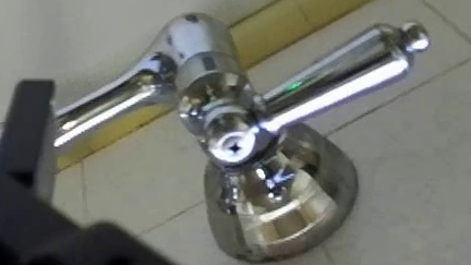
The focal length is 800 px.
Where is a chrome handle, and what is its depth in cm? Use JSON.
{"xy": [374, 57], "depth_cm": 25.9}
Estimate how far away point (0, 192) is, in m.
0.114
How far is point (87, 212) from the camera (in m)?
0.443
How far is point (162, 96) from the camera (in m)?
0.320
